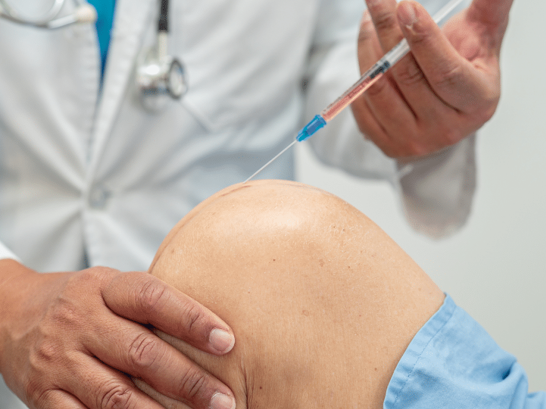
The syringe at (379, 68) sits 41 cm from the camera.
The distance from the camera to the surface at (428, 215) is 56 cm.
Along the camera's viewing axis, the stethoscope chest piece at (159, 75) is 49 cm out.
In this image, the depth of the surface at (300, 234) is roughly 34 cm.
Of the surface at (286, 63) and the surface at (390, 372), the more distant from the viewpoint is the surface at (286, 63).
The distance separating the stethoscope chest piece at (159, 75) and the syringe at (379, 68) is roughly 14 cm.
